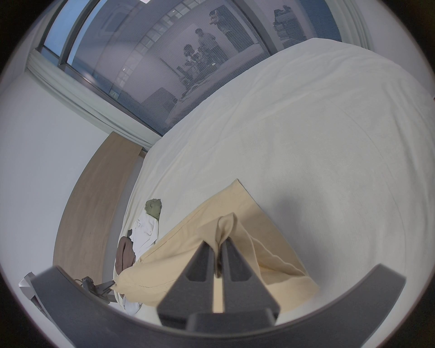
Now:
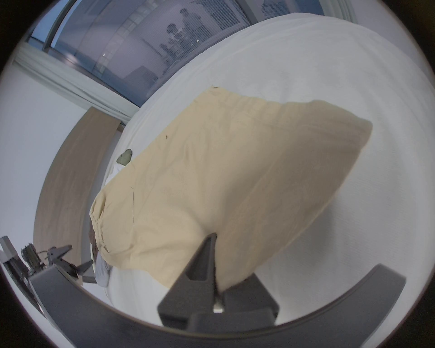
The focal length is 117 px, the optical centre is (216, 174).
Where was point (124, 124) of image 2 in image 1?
[145, 151]
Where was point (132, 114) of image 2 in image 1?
[153, 142]
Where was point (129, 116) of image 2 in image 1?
[150, 143]
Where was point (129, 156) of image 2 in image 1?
[158, 208]
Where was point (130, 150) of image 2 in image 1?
[159, 201]
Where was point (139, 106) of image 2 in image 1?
[160, 135]
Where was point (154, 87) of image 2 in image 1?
[174, 116]
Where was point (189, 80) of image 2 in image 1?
[218, 140]
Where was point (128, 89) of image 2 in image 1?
[149, 117]
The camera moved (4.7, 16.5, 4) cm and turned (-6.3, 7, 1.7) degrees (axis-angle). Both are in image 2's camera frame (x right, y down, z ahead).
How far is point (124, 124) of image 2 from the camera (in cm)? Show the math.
Match in image 1: (145, 151)
Lens distortion: too large to triangulate
Depth by eye: about 97.5 cm
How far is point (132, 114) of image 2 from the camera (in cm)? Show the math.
Match in image 1: (153, 142)
Lens distortion: too large to triangulate
Depth by eye: about 92.5 cm
